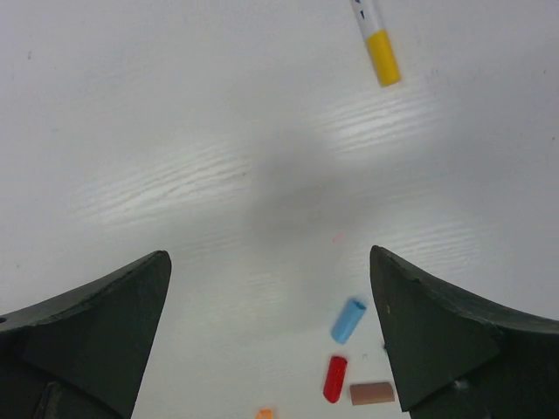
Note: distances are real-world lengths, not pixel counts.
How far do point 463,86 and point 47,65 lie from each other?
27.0 cm

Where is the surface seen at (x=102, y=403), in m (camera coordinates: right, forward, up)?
(-0.048, 0.092, -0.052)

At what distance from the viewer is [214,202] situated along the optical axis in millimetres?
236

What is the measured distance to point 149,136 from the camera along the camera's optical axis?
0.231 metres

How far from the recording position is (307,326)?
0.810 feet

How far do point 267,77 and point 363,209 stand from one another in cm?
10.6

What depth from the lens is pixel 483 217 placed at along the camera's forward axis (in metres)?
0.225

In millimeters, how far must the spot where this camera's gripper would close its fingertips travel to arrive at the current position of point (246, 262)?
96

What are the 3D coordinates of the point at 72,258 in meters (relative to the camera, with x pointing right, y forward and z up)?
(-0.153, 0.251, -0.034)

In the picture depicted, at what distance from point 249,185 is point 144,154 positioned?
75 millimetres

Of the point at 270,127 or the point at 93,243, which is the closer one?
the point at 270,127

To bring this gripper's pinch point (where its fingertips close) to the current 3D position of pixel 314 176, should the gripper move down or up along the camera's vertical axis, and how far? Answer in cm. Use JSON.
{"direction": "up", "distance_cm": 4.2}

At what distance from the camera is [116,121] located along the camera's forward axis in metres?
0.231

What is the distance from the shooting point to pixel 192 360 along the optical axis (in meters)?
0.258

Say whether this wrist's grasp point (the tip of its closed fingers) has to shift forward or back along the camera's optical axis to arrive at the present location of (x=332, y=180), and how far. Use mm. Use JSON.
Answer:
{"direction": "forward", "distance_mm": 79}

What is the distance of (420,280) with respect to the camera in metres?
0.102

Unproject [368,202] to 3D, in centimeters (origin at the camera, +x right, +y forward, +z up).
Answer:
(5.8, 22.9, 0.7)

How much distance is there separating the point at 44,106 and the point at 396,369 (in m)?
0.263

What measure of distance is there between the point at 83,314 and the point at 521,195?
249 mm

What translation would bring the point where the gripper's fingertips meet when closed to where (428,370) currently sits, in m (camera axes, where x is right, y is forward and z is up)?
(0.044, -0.058, -0.023)

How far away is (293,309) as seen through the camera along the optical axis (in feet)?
0.805

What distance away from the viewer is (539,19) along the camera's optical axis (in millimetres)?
204

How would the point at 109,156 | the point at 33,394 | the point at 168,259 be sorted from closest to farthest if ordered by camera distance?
the point at 33,394 < the point at 168,259 < the point at 109,156

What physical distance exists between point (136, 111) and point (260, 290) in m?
0.148

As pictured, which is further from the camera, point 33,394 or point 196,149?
point 196,149

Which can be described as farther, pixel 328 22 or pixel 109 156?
pixel 109 156

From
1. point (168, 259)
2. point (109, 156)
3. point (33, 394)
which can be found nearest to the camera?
point (33, 394)
